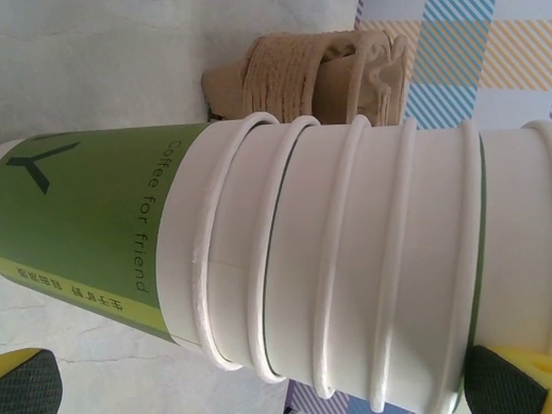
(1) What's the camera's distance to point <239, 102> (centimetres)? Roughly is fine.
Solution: It's roughly 26 centimetres from the lens.
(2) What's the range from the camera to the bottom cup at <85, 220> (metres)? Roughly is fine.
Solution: It's roughly 0.12 metres from the lens.
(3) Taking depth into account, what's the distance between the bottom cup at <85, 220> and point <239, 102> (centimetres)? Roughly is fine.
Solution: Roughly 15 centimetres in a straight line.
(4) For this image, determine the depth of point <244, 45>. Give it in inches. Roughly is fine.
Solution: Approximately 13 inches.
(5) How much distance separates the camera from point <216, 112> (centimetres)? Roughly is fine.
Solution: I'd say 28 centimetres.
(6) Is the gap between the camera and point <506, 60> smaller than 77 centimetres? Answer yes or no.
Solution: yes
